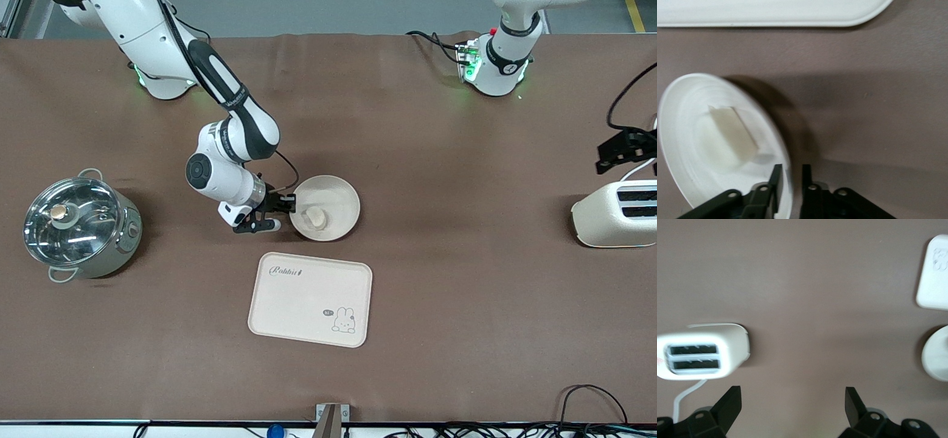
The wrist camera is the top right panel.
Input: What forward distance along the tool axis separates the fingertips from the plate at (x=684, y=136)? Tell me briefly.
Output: 2.7 inches forward.
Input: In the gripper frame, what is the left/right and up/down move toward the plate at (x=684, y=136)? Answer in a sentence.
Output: Slide 5.7 inches to the left and 0.7 inches up.
